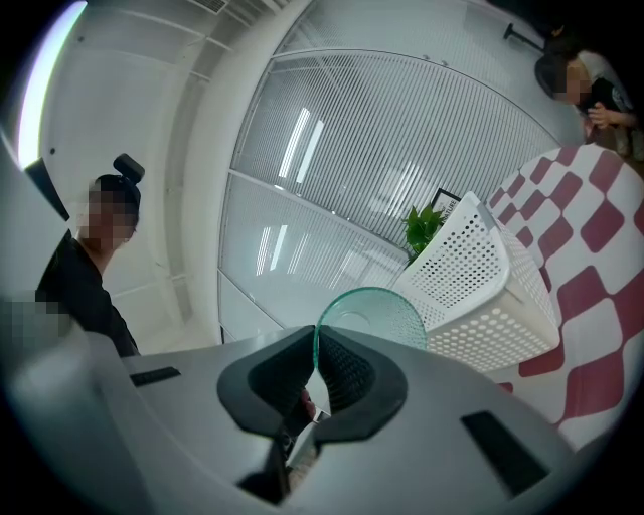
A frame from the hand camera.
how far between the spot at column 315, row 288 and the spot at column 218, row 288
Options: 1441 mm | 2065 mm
1441 mm
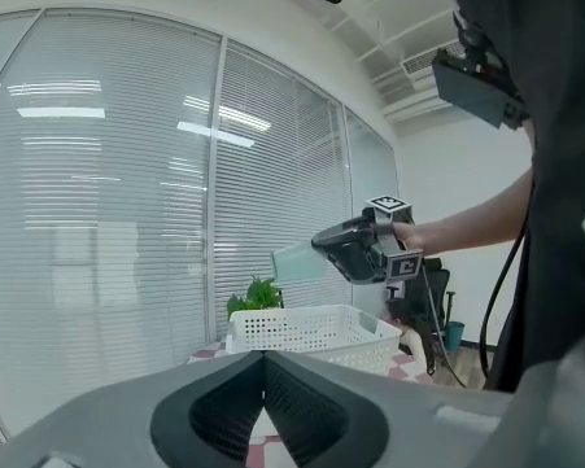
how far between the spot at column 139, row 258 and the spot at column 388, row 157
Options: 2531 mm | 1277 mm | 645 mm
2531 mm
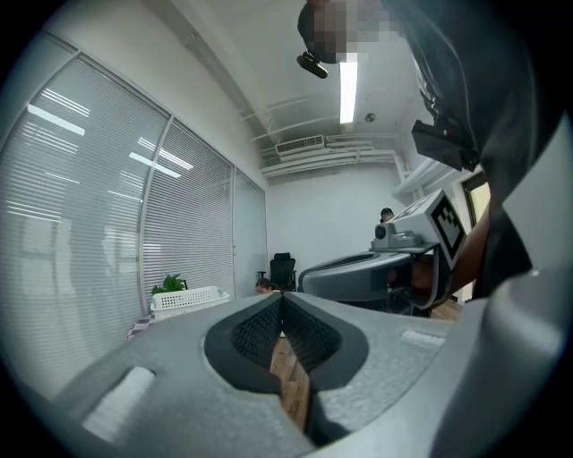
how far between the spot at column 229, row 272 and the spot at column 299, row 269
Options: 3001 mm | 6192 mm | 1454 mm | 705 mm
1454 mm
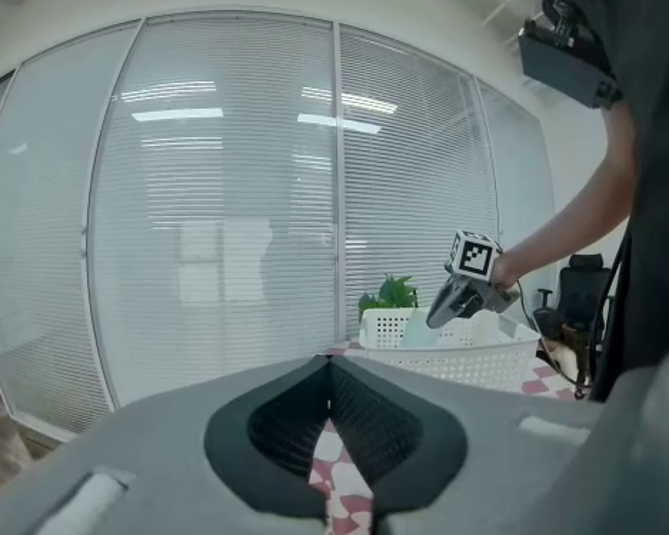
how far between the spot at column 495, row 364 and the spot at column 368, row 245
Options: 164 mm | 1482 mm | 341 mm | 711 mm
711 mm
